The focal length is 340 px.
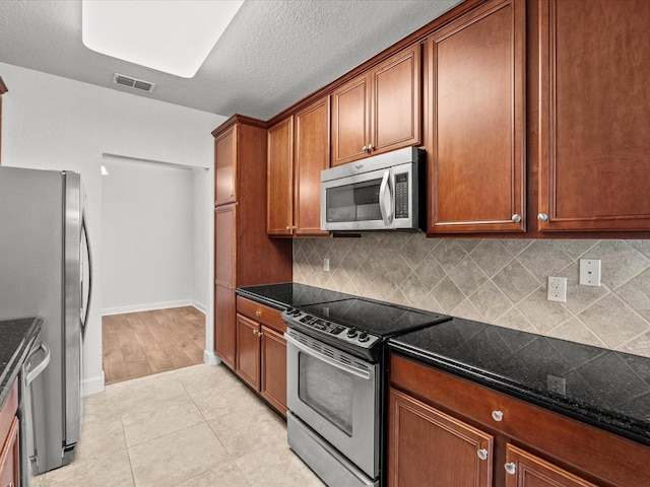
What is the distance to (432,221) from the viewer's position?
1.77 m

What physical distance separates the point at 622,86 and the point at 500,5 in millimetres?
653

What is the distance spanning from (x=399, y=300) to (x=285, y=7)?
1945mm

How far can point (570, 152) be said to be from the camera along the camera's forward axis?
1.27 m

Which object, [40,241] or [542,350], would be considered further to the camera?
[40,241]

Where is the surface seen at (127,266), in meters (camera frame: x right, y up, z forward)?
(-3.41, -0.39, 5.88)

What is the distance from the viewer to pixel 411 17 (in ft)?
6.66

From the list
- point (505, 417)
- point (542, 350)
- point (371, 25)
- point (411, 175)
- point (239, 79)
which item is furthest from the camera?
point (239, 79)

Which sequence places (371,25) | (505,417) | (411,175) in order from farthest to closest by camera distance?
(371,25)
(411,175)
(505,417)

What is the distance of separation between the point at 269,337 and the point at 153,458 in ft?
3.36

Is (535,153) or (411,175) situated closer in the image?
(535,153)

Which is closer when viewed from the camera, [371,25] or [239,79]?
[371,25]

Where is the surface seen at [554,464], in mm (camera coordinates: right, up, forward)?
(726, -700, 1078)

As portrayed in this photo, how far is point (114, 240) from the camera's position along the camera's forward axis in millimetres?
5770

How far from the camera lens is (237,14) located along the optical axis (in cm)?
201

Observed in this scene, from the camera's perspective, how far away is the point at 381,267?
2520mm

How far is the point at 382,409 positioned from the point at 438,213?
1005 mm

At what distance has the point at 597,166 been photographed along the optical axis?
1.21 metres

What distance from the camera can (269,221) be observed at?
325 centimetres

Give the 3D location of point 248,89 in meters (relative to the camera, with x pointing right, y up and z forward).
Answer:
(-0.68, 1.37, 3.03)

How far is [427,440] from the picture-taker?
145 centimetres

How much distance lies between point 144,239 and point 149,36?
4583mm

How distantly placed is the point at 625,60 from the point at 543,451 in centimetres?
133
